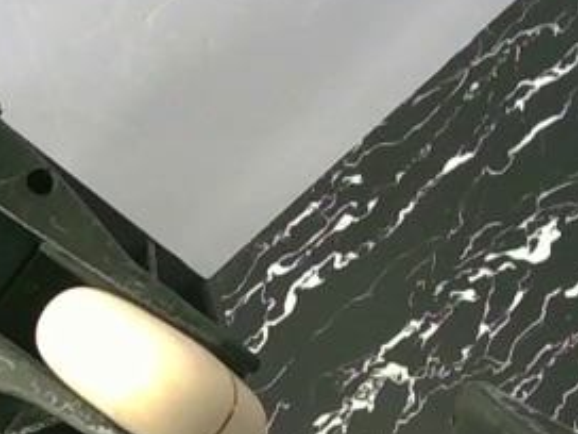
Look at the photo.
### depth from camera for the spot at (302,54)
Answer in centimeters. Tell me briefly.
79.2cm or so.

### Camera distance of the spot at (506,13) in centimeters? Tell me briefly.
79.7cm.

### I'm wondering how far the spot at (411,339) is from the spot at (30,330). Answer in centimeters. Tell me briefly.
Around 43.0cm.

### which is nearer, the spot at (30,330) or the spot at (24,86)
Answer in a sentence.
I'd say the spot at (30,330).

### How far off is the spot at (562,171) from the spot at (302,54) in centimeters? Tell me briefly.
Looks like 26.7cm.

